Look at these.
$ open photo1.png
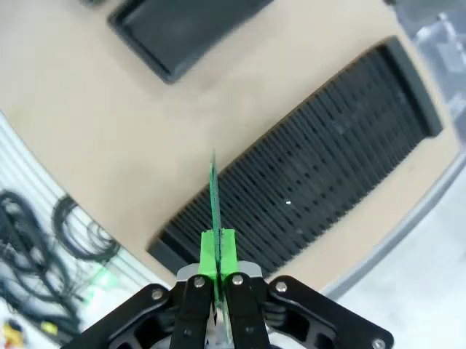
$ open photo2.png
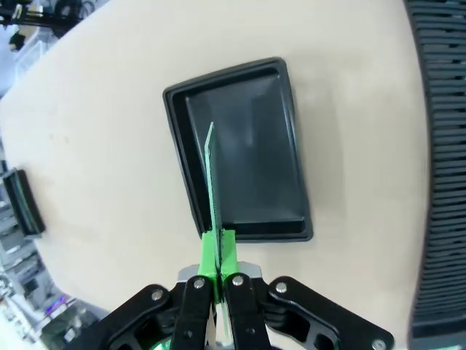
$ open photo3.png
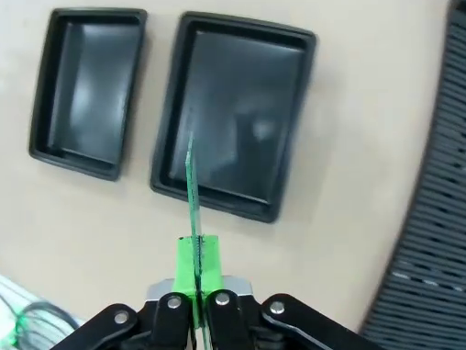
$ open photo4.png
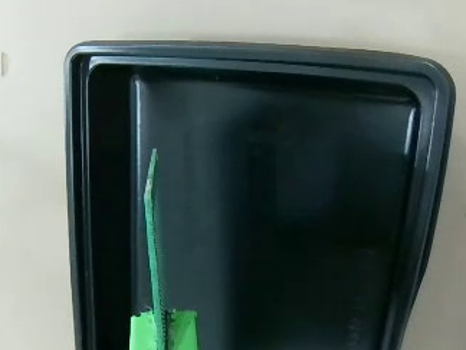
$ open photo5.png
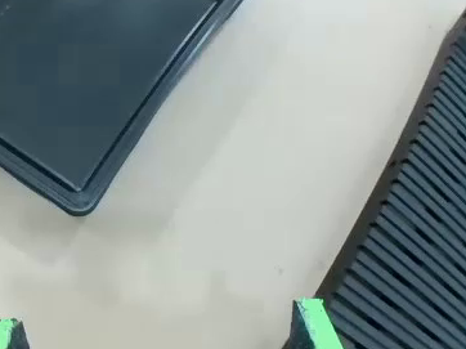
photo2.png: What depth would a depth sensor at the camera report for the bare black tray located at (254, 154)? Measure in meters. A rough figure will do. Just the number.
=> 0.29
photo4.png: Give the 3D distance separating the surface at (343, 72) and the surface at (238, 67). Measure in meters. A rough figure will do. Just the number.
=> 0.03
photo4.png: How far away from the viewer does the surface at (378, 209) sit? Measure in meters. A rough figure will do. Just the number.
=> 0.18
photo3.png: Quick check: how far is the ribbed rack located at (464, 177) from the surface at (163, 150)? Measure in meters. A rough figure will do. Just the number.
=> 0.32
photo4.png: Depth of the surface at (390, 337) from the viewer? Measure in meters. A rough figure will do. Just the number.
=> 0.16
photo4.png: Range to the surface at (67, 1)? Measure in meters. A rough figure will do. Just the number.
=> 0.23
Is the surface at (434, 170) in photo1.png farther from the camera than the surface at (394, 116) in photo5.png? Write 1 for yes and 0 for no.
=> 1
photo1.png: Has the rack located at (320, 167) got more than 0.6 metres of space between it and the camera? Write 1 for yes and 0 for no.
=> 0
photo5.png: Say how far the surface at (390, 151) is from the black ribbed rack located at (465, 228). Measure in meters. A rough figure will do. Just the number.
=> 0.07
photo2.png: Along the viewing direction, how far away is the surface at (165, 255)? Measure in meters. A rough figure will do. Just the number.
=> 0.39
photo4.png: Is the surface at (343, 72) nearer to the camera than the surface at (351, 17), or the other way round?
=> surface at (343, 72)
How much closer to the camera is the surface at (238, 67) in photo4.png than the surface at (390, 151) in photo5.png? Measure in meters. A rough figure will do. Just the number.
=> 0.14
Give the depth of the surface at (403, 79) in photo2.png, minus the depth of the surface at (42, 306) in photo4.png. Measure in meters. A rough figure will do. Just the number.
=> -0.06
